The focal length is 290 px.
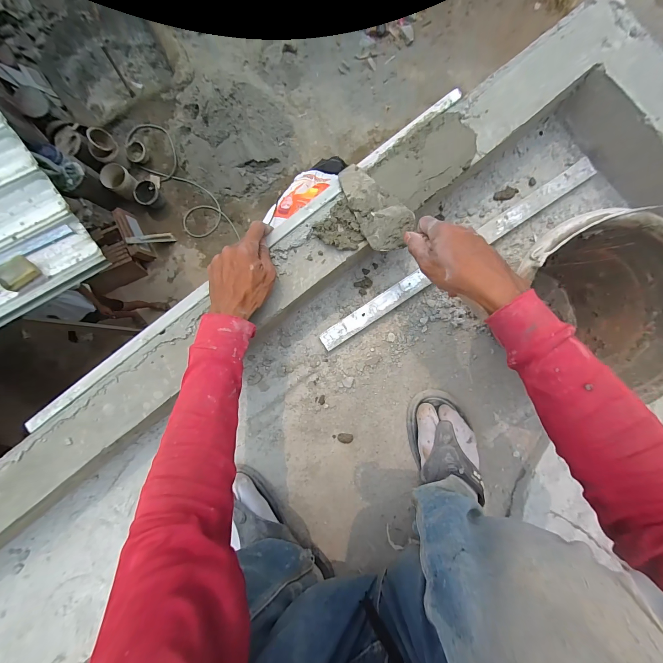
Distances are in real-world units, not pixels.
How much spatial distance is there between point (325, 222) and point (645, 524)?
0.454m

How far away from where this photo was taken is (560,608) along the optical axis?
13.6 centimetres

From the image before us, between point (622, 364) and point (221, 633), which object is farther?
point (622, 364)

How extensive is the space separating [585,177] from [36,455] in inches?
38.58

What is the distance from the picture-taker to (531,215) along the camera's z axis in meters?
0.518

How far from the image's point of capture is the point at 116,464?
0.502 meters

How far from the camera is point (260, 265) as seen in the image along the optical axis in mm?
381

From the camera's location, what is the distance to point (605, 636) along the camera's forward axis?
0.125m

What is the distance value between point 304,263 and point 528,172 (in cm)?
45.8

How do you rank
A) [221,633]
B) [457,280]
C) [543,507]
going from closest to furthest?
1. [221,633]
2. [457,280]
3. [543,507]

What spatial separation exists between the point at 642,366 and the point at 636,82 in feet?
1.389

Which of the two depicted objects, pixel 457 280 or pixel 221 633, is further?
pixel 457 280

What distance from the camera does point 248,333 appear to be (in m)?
0.363

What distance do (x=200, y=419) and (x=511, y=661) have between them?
0.285 m

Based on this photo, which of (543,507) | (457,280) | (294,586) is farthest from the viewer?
(543,507)

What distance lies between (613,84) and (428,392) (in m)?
0.554

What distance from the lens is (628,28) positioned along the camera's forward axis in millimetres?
438

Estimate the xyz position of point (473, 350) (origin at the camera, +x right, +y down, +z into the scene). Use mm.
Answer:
(263, 36, 537)

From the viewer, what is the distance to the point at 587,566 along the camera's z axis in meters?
0.150

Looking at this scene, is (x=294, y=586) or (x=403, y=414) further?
(x=403, y=414)

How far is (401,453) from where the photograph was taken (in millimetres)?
534

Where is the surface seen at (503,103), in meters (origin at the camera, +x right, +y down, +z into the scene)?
(0.259, -0.344, 0.437)

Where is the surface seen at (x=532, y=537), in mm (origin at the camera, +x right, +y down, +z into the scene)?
(124, 127, 179)
